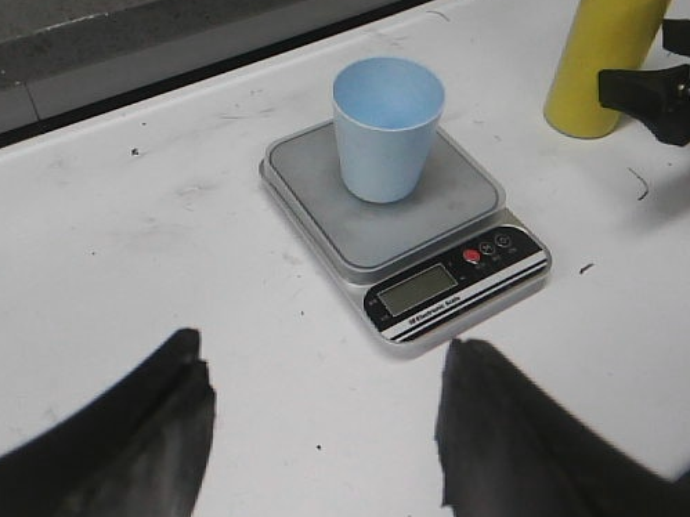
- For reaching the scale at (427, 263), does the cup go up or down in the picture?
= down
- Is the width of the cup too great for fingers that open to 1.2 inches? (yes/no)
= yes
